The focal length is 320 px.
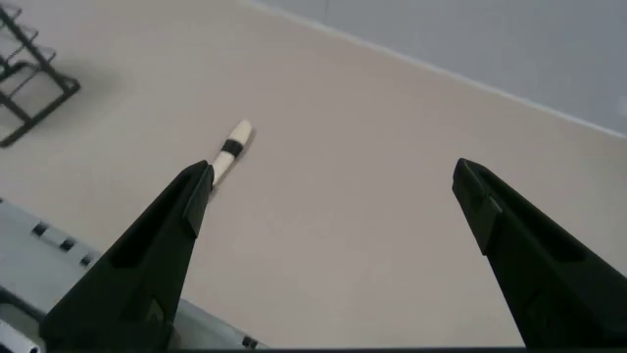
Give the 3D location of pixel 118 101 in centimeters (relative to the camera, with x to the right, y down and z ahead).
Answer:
(-29.7, -11.6, 49.0)

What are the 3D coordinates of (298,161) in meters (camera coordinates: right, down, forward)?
(-0.019, -0.022, 0.464)

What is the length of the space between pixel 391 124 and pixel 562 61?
313 millimetres

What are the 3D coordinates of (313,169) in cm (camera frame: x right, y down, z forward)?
(0.3, -1.1, 46.0)

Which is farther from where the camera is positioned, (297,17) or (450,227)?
(297,17)

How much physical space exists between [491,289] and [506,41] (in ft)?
1.331

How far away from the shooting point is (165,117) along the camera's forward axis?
0.483m

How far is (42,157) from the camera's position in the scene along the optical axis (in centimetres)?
44.2

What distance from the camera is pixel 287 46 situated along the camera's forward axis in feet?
1.861

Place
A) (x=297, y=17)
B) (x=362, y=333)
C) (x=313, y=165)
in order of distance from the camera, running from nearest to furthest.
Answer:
(x=362, y=333)
(x=313, y=165)
(x=297, y=17)

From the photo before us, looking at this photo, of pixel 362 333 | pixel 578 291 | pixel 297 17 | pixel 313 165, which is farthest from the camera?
pixel 297 17

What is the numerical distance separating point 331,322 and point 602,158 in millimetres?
502

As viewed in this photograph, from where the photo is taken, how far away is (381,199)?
1.463 feet

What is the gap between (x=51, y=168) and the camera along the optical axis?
43.5cm

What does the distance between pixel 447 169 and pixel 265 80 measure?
317 mm

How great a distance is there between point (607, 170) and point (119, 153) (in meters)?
0.737

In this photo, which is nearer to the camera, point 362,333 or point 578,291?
point 578,291

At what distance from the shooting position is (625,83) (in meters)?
0.527

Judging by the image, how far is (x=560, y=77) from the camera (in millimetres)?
545

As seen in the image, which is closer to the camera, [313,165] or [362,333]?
[362,333]

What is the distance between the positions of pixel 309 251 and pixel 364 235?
76 millimetres

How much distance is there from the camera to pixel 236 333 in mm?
360

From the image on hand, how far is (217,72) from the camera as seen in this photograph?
20.84 inches
